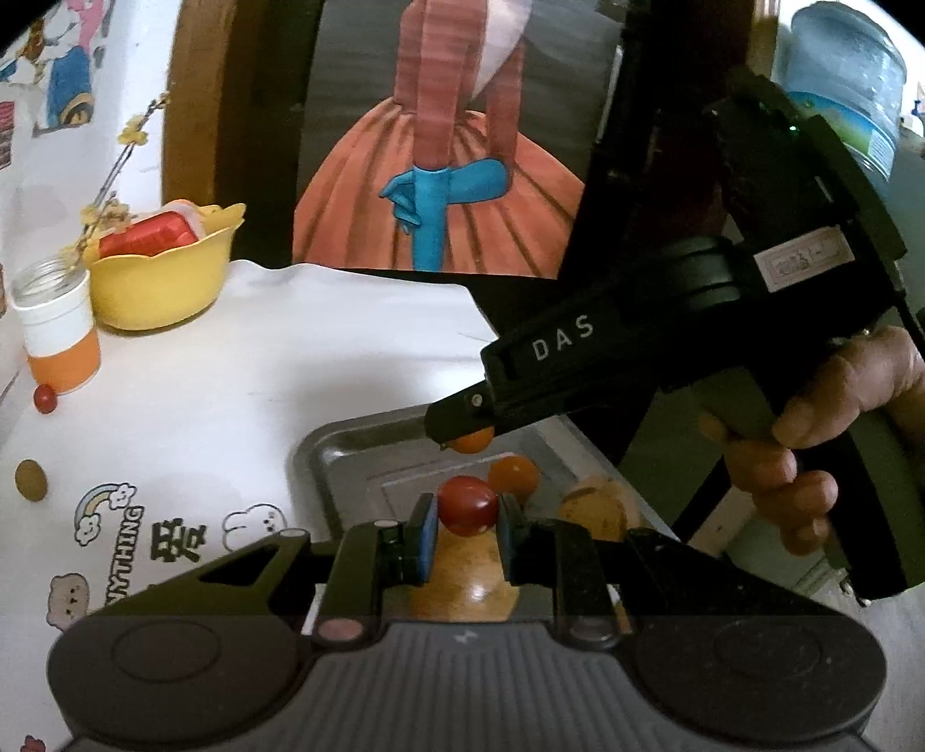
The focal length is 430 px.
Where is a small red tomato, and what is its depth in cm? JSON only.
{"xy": [467, 505], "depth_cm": 14.7}
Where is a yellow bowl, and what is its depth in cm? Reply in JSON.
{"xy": [136, 293], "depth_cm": 30.6}
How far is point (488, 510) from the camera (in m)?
0.147
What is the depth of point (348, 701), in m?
0.044
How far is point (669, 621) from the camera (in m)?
0.056
